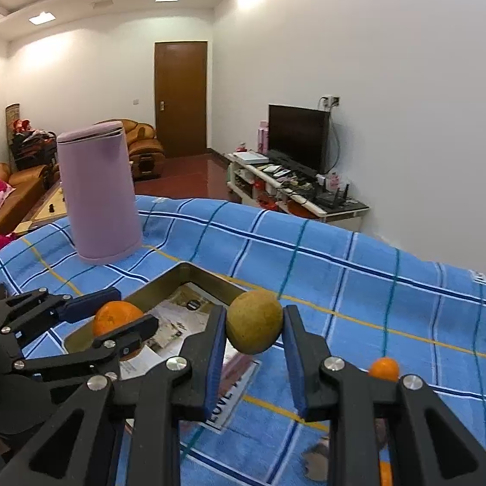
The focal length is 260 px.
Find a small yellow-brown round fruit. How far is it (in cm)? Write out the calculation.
Position in the image: (254, 315)
Edges: (254, 290), (254, 354)
Apparent size = 354 - 290 = 64 px
True size ≈ 2.8 cm
Distance = focal length * true size / apparent size = 260 * 2.8 / 64 = 11.4 cm
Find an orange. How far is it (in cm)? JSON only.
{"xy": [114, 315], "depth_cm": 17.1}
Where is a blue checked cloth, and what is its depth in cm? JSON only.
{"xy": [362, 293], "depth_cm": 34.7}
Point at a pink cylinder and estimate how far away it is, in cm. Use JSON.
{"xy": [97, 183], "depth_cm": 35.0}
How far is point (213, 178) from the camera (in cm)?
324.3
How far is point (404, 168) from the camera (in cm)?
123.0
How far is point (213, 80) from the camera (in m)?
3.659
